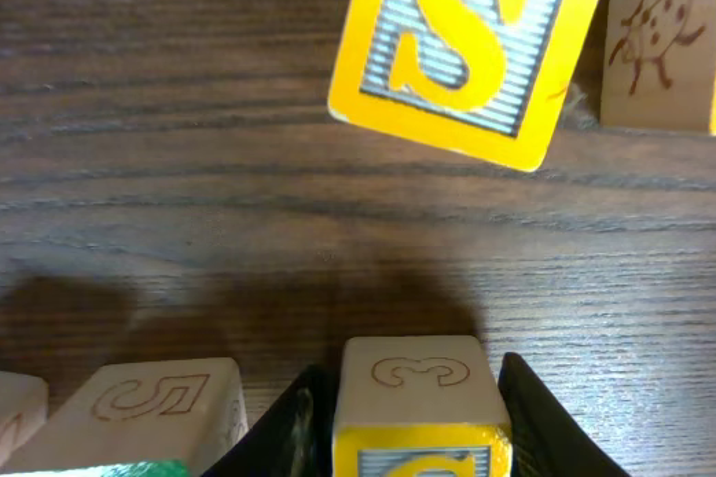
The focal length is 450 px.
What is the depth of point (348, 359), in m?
0.09
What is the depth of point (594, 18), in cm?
8.7
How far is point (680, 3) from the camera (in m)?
0.07
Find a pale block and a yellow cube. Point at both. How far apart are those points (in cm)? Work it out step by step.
Pale block: pixel (421, 417), depth: about 7.5 cm
Yellow cube: pixel (461, 50), depth: about 5.8 cm
Gap across the image: about 5.5 cm
Depth gap = 7.5 - 5.8 = 1.7 cm
Straight-line distance = sqrt(gap across the image^2 + depth gap^2) = sqrt(5.5^2 + 1.7^2) = 5.8 cm
